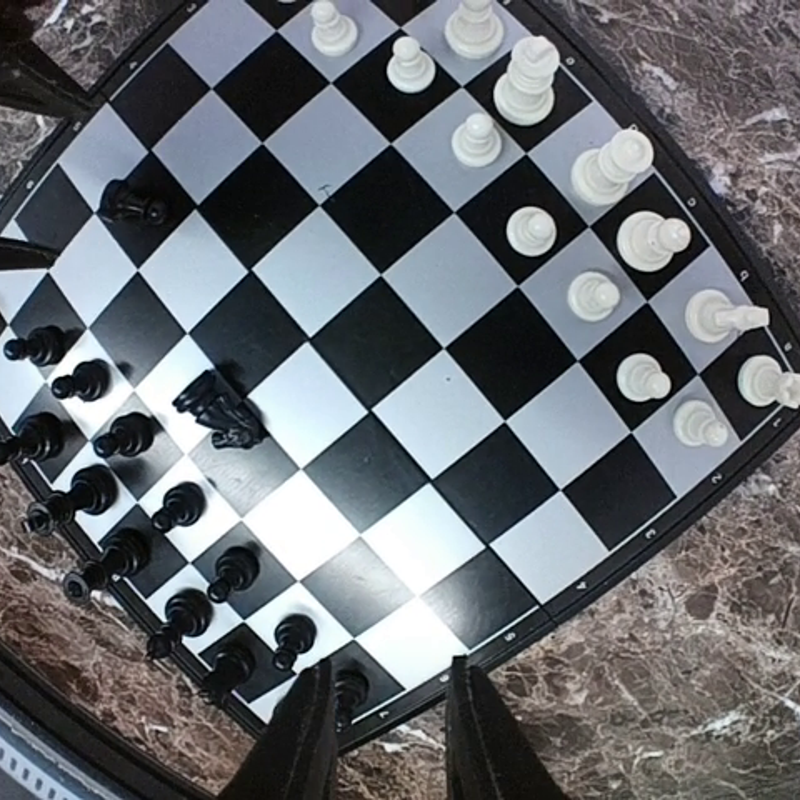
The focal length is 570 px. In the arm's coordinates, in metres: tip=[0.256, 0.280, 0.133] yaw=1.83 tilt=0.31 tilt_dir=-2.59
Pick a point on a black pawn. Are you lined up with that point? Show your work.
Black pawn: at (295, 634)
Going straight down, the gripper lands at: (419, 508)
Gap right in the image: about -0.047 m
Gap up in the image: about -0.051 m
Image right, in the arm's axes = (cos(yaw), sin(yaw)) = (cos(1.83), sin(1.83)) = (-0.256, 0.967)
Image up, in the arm's axes = (-sin(yaw), cos(yaw)) = (-0.967, -0.256)
Move = gap right * image right + gap up * image up = -0.047 * (-0.256, 0.967) + (-0.051) * (-0.967, -0.256) = (0.061, -0.032) m
New position = tip + move = (0.256, 0.280) + (0.061, -0.032) = (0.317, 0.248) m
Length of the move = sqrt(0.061^2 + (-0.032)^2) = 0.069 m
Lined up (within 0.02 m)? 0.069 >= 0.02, so no
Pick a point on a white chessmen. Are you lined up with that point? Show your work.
White chessmen: at (622, 159)
Going straight down, the gripper lands at: (419, 508)
Gap right in the image: about 0.056 m
Gap up in the image: about 0.109 m
Image right, in the arm's axes = (cos(yaw), sin(yaw)) = (cos(1.83), sin(1.83)) = (-0.256, 0.967)
Image up, in the arm's axes = (-sin(yaw), cos(yaw)) = (-0.967, -0.256)
Move = gap right * image right + gap up * image up = 0.056 * (-0.256, 0.967) + 0.109 * (-0.967, -0.256) = (-0.120, 0.026) m
New position = tip + move = (0.256, 0.280) + (-0.120, 0.026) = (0.136, 0.306) m
Length of the move = sqrt((-0.120)^2 + 0.026^2) = 0.123 m
Lined up (within 0.02 m)? 0.123 >= 0.02, so no
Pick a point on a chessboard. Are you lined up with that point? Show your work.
Chessboard: at (455, 482)
Going straight down, the gripper lands at: (419, 508)
Gap right in the image: about 0.012 m
Gap up in the image: about 0.010 m
Image right, in the arm's axes = (cos(yaw), sin(yaw)) = (cos(1.83), sin(1.83)) = (-0.256, 0.967)
Image up, in the arm's axes = (-sin(yaw), cos(yaw)) = (-0.967, -0.256)
Move = gap right * image right + gap up * image up = 0.012 * (-0.256, 0.967) + 0.010 * (-0.967, -0.256) = (-0.013, 0.009) m
New position = tip + move = (0.256, 0.280) + (-0.013, 0.009) = (0.243, 0.289) m
Length of the move = sqrt((-0.013)^2 + 0.009^2) = 0.016 m
Lined up (within 0.02 m)? 0.016 < 0.02, so yes
